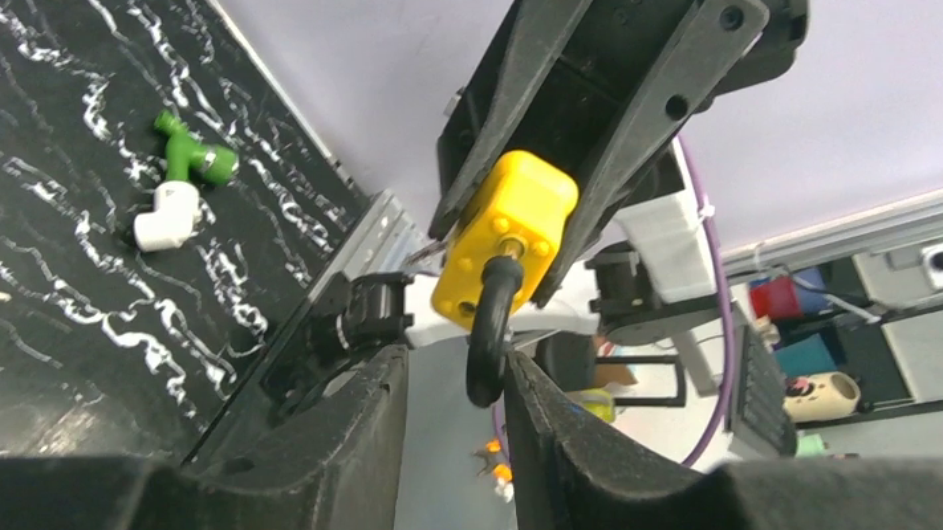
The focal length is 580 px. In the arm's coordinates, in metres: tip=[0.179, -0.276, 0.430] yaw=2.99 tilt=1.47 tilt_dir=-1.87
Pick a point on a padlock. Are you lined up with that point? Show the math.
Padlock: pixel (507, 225)
Going straight down, the gripper lands: left of the image
Error right in the image ≈ 0.001 m
Error up in the image ≈ 0.036 m
Image right, in the arm's axes = (cos(yaw), sin(yaw)) = (cos(2.99), sin(2.99)) = (-0.989, 0.151)
Image up, in the arm's axes = (-sin(yaw), cos(yaw)) = (-0.151, -0.989)
Move = error right · image right + error up · image up = 0.001 · (-0.989, 0.151) + 0.036 · (-0.151, -0.989) = (-0.006, -0.035) m
Target = tip + move = (0.179, -0.276) + (-0.006, -0.035) = (0.173, -0.311) m
Distance to move = √((-0.006)² + (-0.035)²) = 0.036 m
Lined up (within 0.02 m)? 0.036 ≥ 0.02, so no
